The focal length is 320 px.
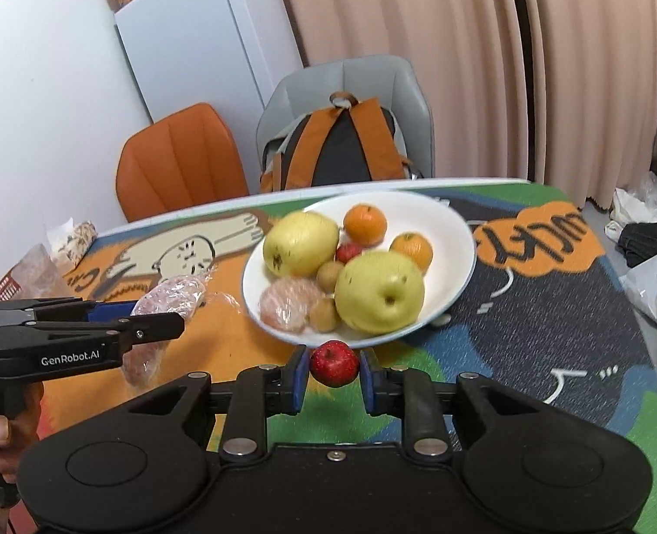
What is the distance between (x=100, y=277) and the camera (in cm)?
48.1

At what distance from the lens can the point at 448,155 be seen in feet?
4.617

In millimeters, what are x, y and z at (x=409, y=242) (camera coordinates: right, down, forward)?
(69, -21, 269)

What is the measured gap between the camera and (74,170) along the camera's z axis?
2.596 feet

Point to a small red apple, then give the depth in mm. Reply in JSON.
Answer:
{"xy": [333, 363], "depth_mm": 126}

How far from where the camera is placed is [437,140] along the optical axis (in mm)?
1378

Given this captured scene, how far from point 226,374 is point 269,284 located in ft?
0.296

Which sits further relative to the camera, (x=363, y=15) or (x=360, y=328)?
(x=363, y=15)

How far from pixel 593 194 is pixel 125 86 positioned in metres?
2.317

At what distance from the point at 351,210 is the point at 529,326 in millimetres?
200

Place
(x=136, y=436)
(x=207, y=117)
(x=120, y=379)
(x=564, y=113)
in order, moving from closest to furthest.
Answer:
(x=136, y=436)
(x=120, y=379)
(x=207, y=117)
(x=564, y=113)

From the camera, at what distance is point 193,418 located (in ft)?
0.227

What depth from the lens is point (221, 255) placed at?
411 millimetres

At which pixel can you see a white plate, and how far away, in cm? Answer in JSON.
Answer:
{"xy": [448, 232], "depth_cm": 28.3}

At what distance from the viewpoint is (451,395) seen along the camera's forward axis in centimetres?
8.8

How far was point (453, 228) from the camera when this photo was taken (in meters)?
0.278

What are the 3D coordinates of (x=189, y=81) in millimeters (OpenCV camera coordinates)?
(-503, -671, 953)

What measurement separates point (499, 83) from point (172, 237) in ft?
4.537

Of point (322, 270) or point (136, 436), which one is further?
point (322, 270)
